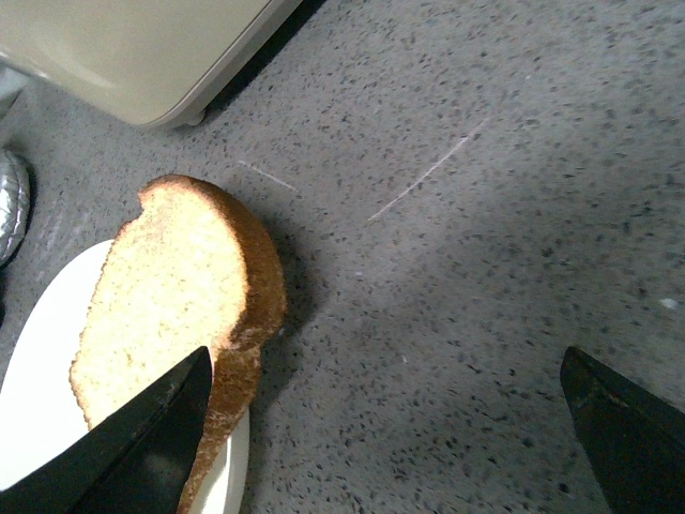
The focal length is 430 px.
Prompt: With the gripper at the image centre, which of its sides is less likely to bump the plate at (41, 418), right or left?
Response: right

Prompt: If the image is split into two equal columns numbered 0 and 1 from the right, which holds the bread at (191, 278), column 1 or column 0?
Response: column 1

